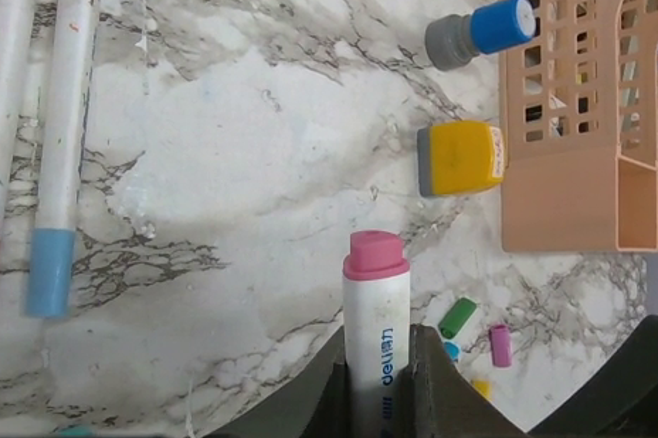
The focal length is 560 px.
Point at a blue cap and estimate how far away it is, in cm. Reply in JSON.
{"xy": [53, 244], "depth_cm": 18.9}
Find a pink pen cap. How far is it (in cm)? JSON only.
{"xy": [376, 258], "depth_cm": 10.1}
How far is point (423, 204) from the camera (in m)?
0.352
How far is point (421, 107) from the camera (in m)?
0.351
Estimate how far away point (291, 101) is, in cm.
27.6
